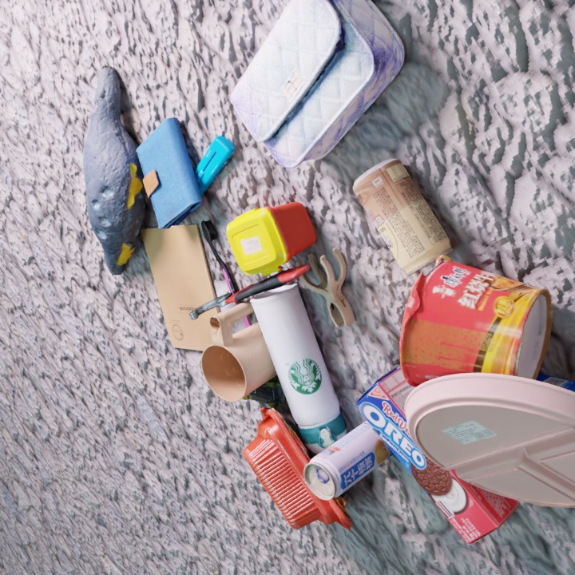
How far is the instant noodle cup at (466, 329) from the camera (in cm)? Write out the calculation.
Edges: (401, 320), (551, 320)
Physical size ≈ 14.7 cm
Size in pixels = 551 - 401 = 150 px
Focal length ≈ 730 px
Depth = focal length * physical size / size in pixels = 730 * 14.7 / 150 = 71.5 cm
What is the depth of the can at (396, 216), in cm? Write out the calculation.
Edges: (371, 167), (430, 262)
Physical size ≈ 11.9 cm
Size in pixels = sqrt((430 - 371)^2 + (262 - 167)^2) = 112 px
Depth = focal length * physical size / size in pixels = 730 * 11.9 / 112 = 77.6 cm
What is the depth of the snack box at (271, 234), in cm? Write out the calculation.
Edges: (233, 254), (311, 220)
Physical size ≈ 10.6 cm
Size in pixels = sqrt((311 - 233)^2 + (254 - 220)^2) = 85 px
Depth = focal length * physical size / size in pixels = 730 * 10.6 / 85 = 91.0 cm
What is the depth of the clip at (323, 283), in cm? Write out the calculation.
Edges: (333, 248), (345, 326)
Physical size ≈ 9.6 cm
Size in pixels = sqrt((345 - 333)^2 + (326 - 248)^2) = 79 px
Depth = focal length * physical size / size in pixels = 730 * 9.6 / 79 = 88.7 cm
